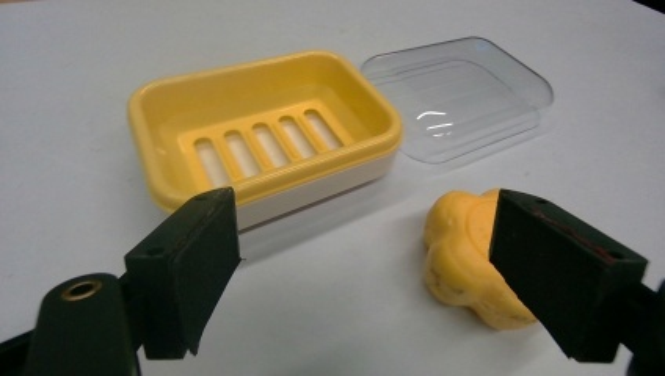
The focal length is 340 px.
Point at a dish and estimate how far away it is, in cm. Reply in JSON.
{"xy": [148, 148], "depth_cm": 15.3}
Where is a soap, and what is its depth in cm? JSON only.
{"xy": [461, 251], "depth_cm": 13.9}
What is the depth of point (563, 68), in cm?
31.4
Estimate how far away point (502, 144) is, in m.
0.236
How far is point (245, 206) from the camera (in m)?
0.149
